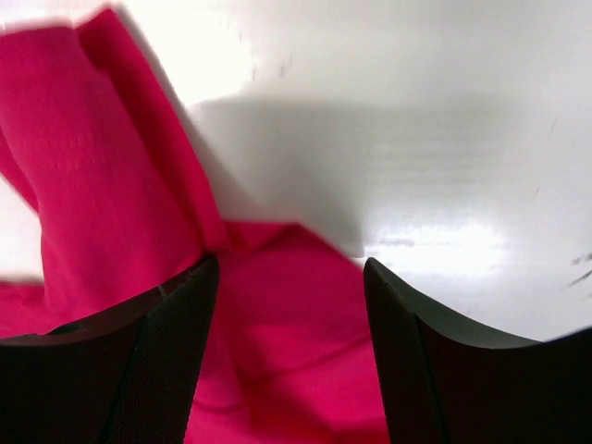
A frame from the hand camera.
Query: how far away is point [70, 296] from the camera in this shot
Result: around 14.2 cm
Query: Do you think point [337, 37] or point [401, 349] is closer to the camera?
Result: point [401, 349]
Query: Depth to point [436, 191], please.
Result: around 14.4 cm
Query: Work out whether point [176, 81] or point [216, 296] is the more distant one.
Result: point [216, 296]
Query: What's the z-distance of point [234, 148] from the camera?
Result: around 13.2 cm
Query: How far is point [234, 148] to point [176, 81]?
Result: around 2.9 cm
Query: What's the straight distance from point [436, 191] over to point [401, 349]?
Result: around 7.3 cm
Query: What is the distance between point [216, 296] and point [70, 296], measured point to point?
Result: around 5.7 cm
